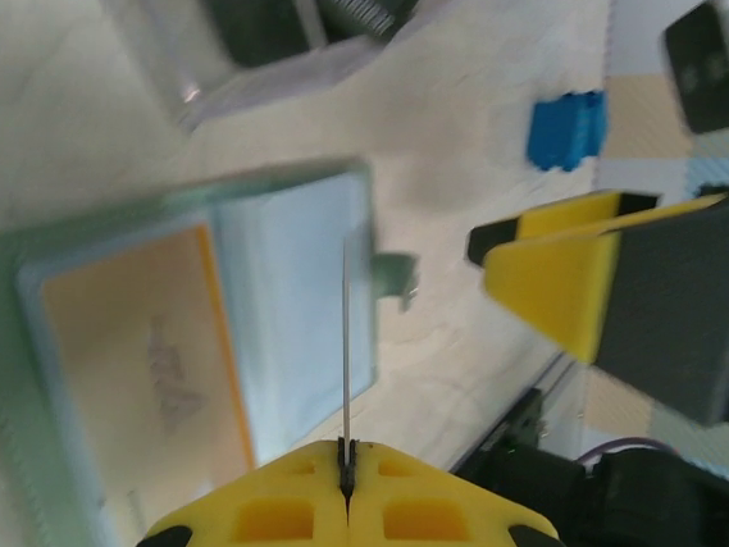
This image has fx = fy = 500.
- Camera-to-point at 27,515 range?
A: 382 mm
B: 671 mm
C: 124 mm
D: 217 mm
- C
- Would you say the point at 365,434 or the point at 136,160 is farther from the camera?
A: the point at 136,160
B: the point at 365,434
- B
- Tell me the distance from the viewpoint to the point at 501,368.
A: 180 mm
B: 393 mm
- B
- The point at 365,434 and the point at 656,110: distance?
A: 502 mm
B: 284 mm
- A
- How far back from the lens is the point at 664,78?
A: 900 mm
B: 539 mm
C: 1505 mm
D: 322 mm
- B
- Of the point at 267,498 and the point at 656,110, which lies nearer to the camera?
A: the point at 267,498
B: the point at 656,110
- A
